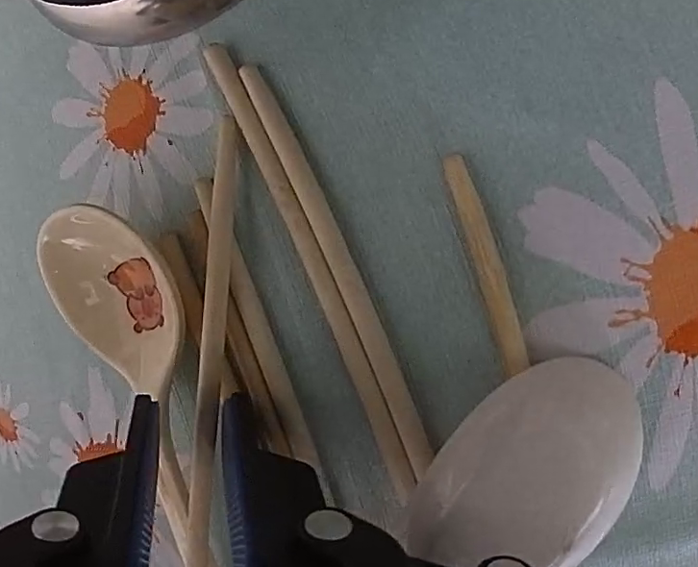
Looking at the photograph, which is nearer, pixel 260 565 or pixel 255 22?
pixel 260 565

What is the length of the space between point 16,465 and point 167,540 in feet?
0.229

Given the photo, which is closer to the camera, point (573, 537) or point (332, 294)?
point (573, 537)

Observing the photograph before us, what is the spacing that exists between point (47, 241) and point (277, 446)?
0.075 metres

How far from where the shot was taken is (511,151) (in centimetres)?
10.4

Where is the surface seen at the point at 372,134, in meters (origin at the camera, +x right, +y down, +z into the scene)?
(0.005, -0.029, 0.114)

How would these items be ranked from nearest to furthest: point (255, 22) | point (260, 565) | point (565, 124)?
point (260, 565) < point (565, 124) < point (255, 22)

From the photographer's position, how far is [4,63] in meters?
0.153

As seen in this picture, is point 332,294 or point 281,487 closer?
point 281,487

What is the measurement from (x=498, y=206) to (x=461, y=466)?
0.046 m

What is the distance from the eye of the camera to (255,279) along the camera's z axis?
0.418 ft

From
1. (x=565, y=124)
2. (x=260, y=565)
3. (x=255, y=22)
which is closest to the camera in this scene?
(x=260, y=565)

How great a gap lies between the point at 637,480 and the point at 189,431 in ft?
0.343

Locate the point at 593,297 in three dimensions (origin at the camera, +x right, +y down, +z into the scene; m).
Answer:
(0.045, 0.003, 0.101)

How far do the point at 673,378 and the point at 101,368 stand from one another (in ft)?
0.456

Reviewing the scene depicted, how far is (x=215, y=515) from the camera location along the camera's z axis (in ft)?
0.457

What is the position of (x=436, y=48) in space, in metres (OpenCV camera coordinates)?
(0.019, -0.044, 0.106)

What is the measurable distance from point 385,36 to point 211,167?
4.9 cm

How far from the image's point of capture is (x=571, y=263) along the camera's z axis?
10.2 cm

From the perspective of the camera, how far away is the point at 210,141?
0.128m

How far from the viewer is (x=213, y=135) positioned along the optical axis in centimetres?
12.7

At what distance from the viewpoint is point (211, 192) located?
0.127m

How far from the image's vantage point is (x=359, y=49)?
0.366 feet
